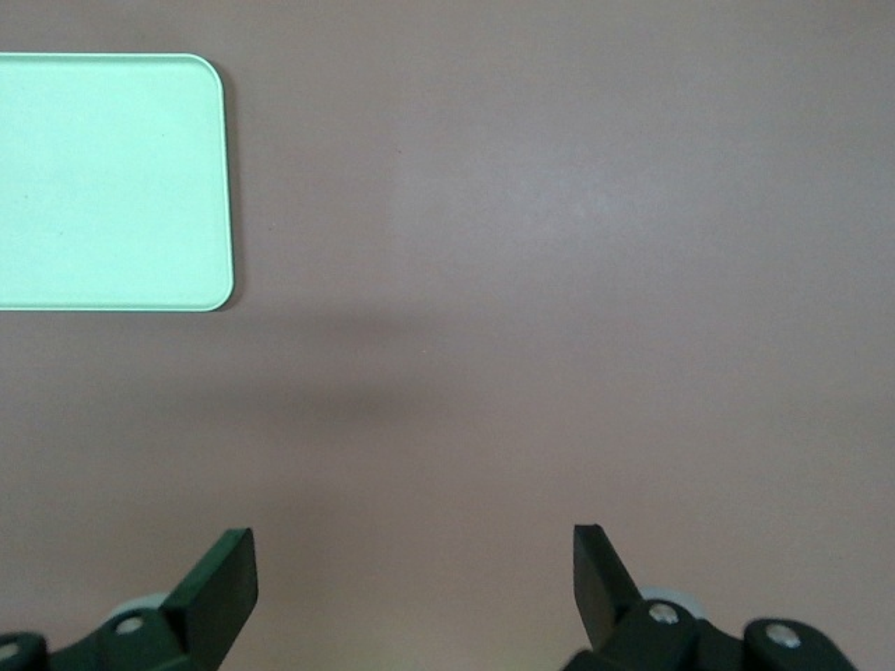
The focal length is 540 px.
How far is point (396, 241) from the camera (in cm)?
57.9
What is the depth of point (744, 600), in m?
0.63
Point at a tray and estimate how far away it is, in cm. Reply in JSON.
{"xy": [116, 203], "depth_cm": 57.8}
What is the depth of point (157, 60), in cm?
55.4
